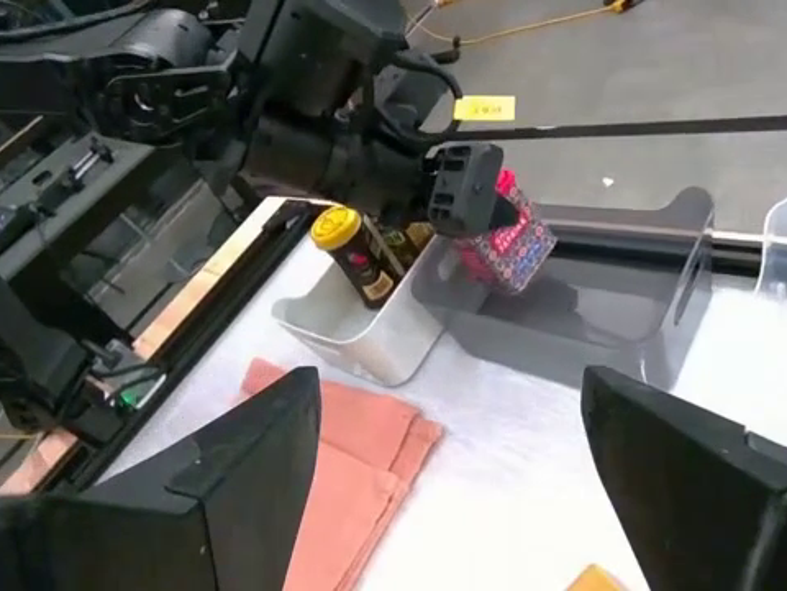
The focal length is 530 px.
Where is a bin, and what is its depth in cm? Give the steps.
Location: (569, 316)
Edges: (412, 284), (710, 289)
Apparent size = √((710 - 412)² + (289 - 284)²) = 298 px
Actual size ≈ 22.7 cm
Distance from the camera = focal length · actual size / apparent size = 530 · 22.7 / 298 = 40.4 cm
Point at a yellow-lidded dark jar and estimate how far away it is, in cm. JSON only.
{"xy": [356, 255], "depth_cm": 50.0}
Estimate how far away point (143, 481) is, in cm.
6.0
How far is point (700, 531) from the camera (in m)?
0.070
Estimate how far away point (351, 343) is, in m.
0.424
